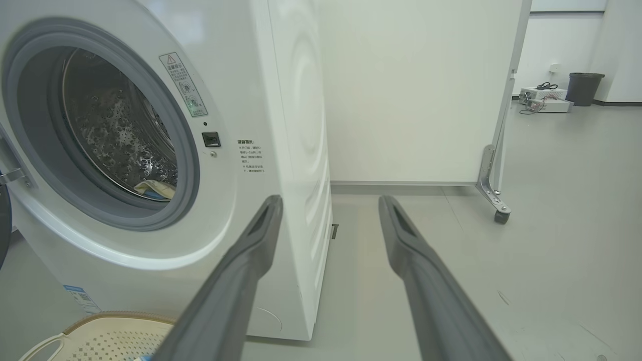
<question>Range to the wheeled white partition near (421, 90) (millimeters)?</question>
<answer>823 millimeters</answer>
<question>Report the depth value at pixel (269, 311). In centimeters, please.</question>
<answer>47.2 centimeters</answer>
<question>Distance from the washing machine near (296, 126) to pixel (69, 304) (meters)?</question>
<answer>0.807 meters</answer>
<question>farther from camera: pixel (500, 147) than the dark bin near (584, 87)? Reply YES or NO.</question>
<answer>NO</answer>
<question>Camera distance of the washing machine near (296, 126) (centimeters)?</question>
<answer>39.2 centimeters</answer>
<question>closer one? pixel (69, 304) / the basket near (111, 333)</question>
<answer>The basket near (111, 333)</answer>
